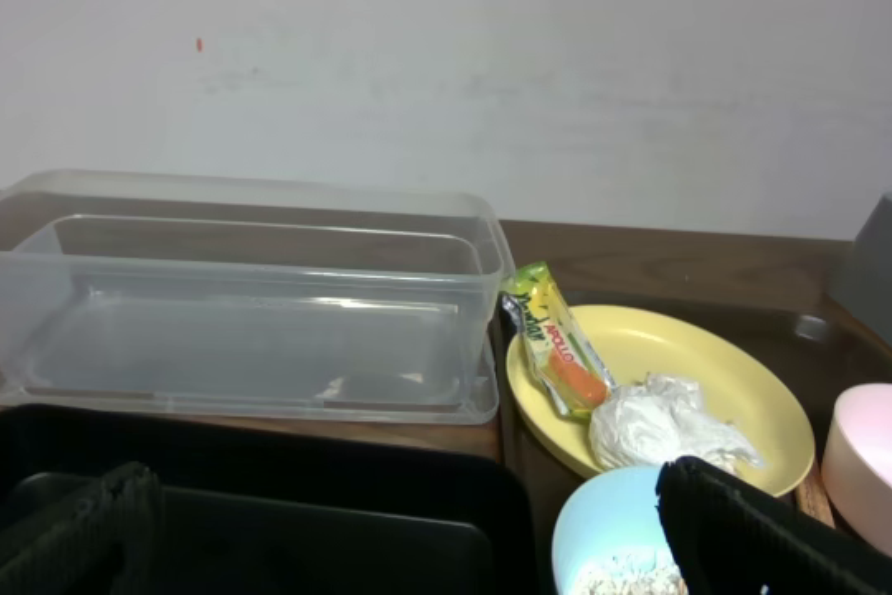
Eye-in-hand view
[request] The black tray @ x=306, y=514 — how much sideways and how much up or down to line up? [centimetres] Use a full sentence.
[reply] Move 5 centimeters left and 15 centimeters down to align with the black tray @ x=306, y=514.
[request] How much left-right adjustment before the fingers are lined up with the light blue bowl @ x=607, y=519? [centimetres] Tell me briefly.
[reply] 10 centimeters right.
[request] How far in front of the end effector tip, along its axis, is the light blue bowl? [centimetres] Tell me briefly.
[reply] 12 centimeters.
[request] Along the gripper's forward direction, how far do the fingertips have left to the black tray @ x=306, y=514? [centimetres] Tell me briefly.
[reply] 13 centimeters from the fingertips.
